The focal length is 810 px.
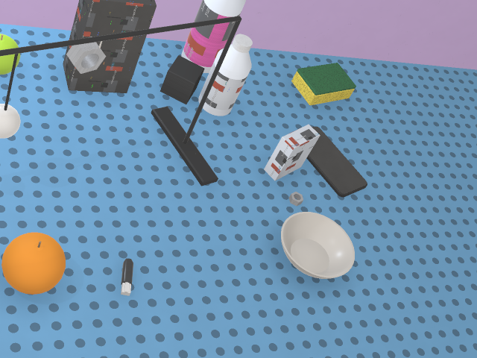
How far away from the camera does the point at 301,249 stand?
4.035ft

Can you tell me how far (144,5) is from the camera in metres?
1.19

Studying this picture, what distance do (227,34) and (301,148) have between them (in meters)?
0.25

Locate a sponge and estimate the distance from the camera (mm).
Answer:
(323, 83), 1473 mm

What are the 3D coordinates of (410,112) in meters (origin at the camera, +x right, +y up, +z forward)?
(0.332, 0.128, 1.565)

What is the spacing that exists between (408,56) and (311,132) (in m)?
0.96

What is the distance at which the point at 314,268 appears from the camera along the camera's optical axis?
121.5 centimetres

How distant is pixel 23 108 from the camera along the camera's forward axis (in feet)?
4.02

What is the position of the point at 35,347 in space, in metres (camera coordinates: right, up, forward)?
(-0.246, -0.204, 0.981)

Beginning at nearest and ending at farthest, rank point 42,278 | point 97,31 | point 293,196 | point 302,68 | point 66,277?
point 42,278 → point 66,277 → point 97,31 → point 293,196 → point 302,68

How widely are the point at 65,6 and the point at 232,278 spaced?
2.825ft

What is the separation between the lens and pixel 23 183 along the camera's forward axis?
3.720ft

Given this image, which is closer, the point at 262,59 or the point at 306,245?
the point at 306,245

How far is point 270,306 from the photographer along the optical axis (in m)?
1.14

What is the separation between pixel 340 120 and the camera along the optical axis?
1.48 meters

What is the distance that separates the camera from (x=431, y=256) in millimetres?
1324

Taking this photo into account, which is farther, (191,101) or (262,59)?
(262,59)

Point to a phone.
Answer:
[335,166]

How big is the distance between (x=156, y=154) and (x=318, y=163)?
284 millimetres
